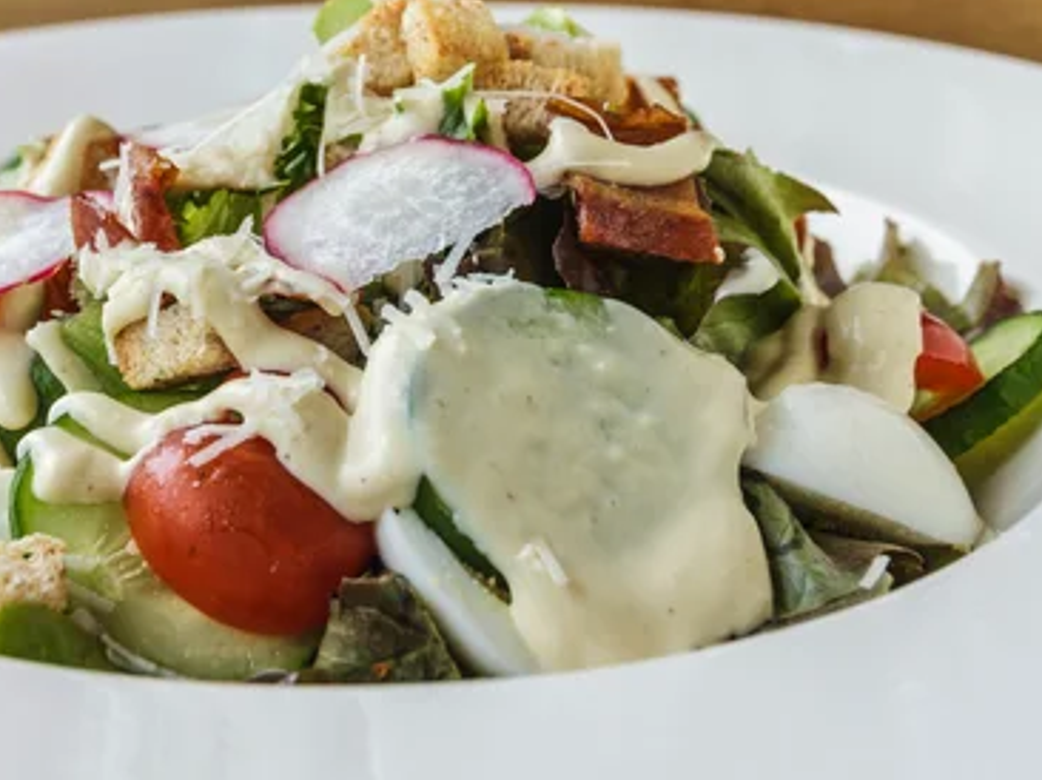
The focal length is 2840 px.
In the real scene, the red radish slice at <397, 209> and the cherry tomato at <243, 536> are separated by 0.053 m, point to point.
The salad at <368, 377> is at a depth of 0.367 m.
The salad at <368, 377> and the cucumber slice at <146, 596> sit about 0.040 m from each other.
